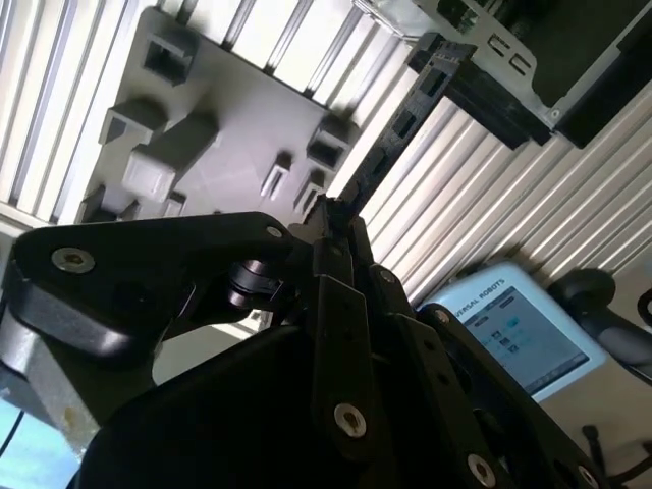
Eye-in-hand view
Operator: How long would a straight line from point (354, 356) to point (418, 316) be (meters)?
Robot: 0.043
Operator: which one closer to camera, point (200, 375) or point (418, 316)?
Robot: point (200, 375)
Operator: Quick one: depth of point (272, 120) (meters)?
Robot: 0.367
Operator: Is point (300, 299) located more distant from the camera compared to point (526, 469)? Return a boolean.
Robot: true
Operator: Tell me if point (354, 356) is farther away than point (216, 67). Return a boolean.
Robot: false
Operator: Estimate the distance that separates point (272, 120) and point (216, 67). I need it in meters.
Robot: 0.064
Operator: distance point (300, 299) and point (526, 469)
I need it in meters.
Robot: 0.061
